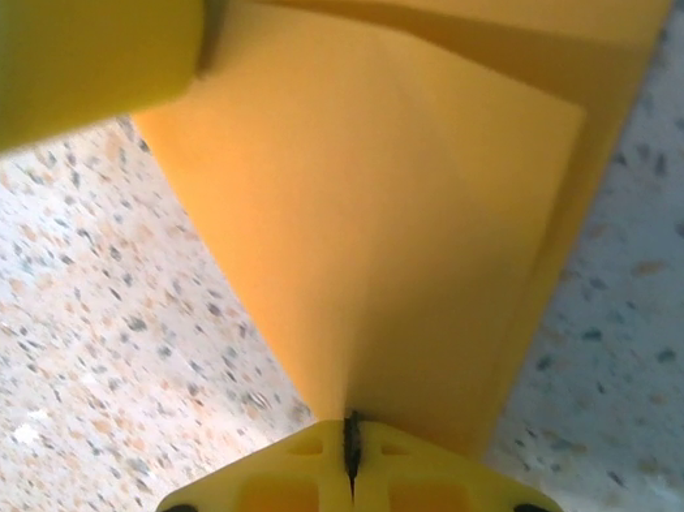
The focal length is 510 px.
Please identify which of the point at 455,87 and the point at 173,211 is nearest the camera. point at 455,87
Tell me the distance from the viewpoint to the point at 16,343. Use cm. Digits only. 12.3
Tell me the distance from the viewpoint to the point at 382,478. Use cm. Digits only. 6.9
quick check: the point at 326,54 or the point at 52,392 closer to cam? point at 326,54
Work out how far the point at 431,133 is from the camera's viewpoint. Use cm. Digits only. 7.3
